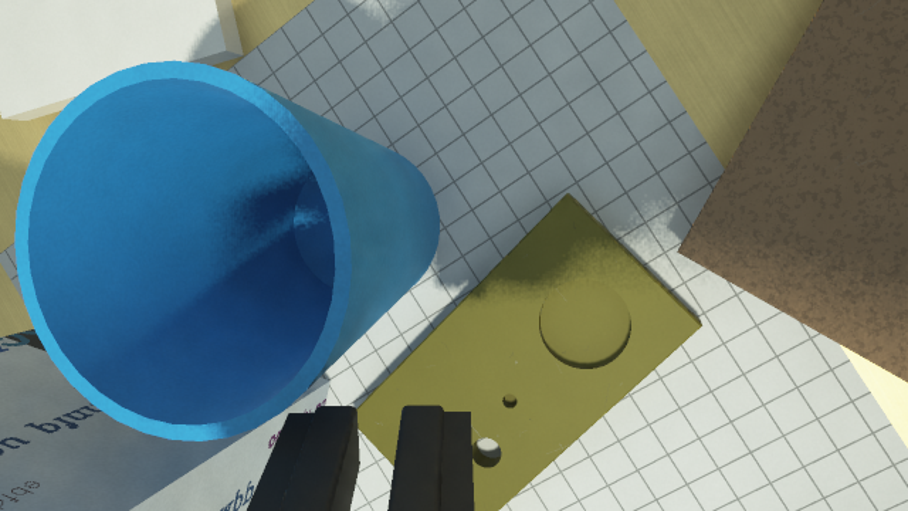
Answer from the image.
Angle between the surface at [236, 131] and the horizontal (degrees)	84
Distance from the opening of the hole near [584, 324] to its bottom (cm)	0.3
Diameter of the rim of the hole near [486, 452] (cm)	0.9
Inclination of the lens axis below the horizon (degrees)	75
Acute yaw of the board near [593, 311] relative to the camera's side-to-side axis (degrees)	46
